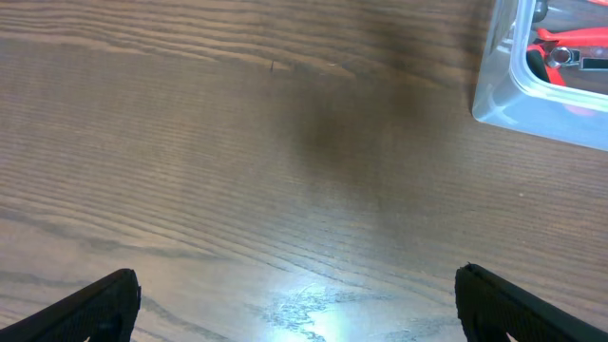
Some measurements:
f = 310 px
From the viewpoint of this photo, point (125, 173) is 30.2 cm away.
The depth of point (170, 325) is 27.7 cm.
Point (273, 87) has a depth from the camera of 29.1 cm.
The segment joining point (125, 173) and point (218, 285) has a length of 14.4 cm.
